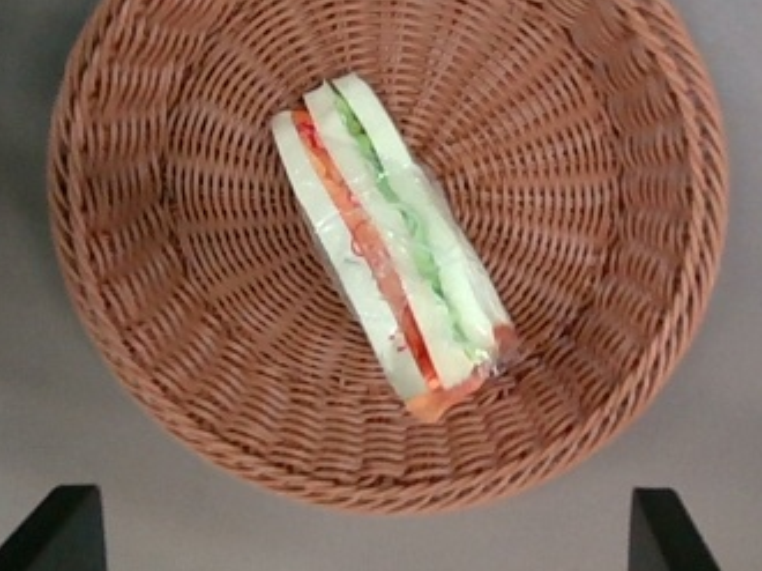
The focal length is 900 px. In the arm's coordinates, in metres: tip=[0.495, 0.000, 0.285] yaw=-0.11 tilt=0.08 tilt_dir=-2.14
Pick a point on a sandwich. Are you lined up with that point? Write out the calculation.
Sandwich: pixel (389, 239)
Going straight down, the gripper lands at: (423, 230)
Gap right in the image ~ -0.014 m
Gap up in the image ~ -0.004 m
Image right, in the arm's axes = (cos(yaw), sin(yaw)) = (cos(-0.11), sin(-0.11)) = (0.994, -0.110)
Image up, in the arm's axes = (-sin(yaw), cos(yaw)) = (0.110, 0.994)
Move = gap right * image right + gap up * image up = -0.014 * (0.994, -0.110) + (-0.004) * (0.110, 0.994) = (-0.014, -0.002) m
Goal = tip + move = (0.495, 0.000) + (-0.014, -0.002) = (0.481, -0.002) m
Distance to move = sqrt((-0.014)**2 + (-0.002)**2) = 0.014 m
Lined up (within 0.02 m)? 0.014 < 0.02, so yes
